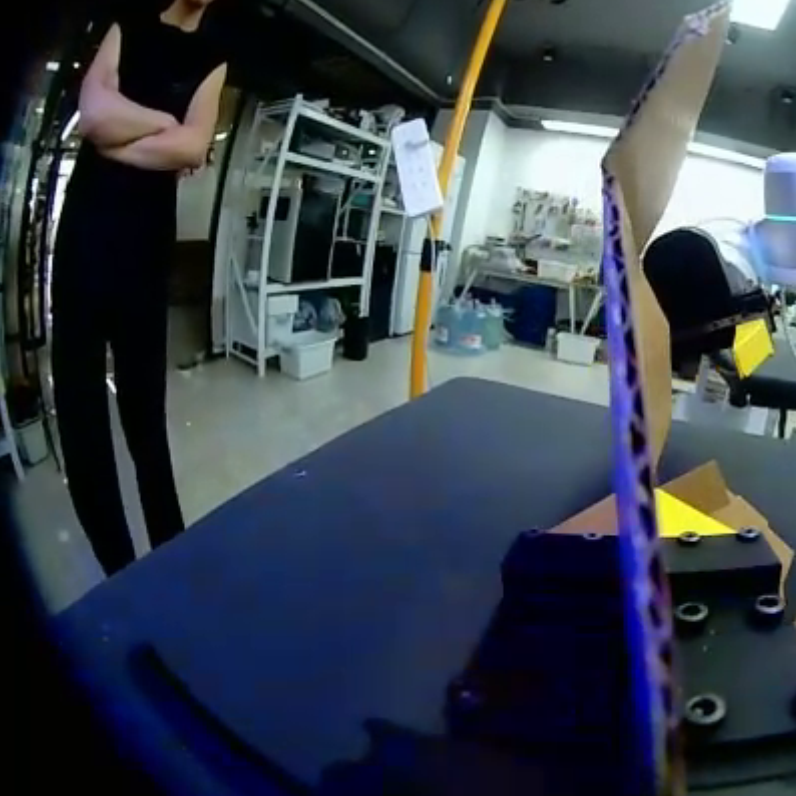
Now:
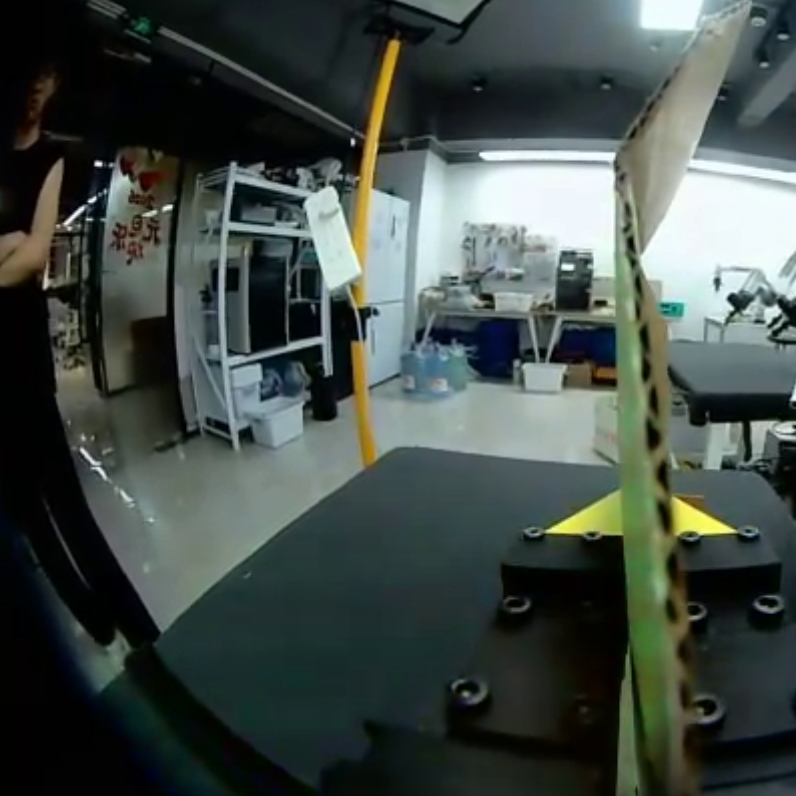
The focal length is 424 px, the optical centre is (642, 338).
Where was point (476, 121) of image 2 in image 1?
[542, 89]
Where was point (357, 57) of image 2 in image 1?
[434, 11]
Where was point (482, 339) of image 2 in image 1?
[519, 303]
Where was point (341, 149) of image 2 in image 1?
[406, 97]
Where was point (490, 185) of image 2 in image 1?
[547, 154]
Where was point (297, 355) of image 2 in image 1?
[335, 292]
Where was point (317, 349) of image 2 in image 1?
[356, 289]
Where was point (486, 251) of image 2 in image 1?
[535, 218]
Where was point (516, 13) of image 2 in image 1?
out of view
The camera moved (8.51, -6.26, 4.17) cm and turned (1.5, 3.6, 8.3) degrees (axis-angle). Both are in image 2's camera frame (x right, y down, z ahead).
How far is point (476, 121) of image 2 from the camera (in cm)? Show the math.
Same point in image 1: (542, 89)
Lens distortion: too large to triangulate
Estimated depth ≈ 420.0 cm
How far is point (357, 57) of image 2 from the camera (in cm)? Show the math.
Same point in image 1: (434, 11)
Lens distortion: too large to triangulate
Estimated depth ≈ 251.2 cm
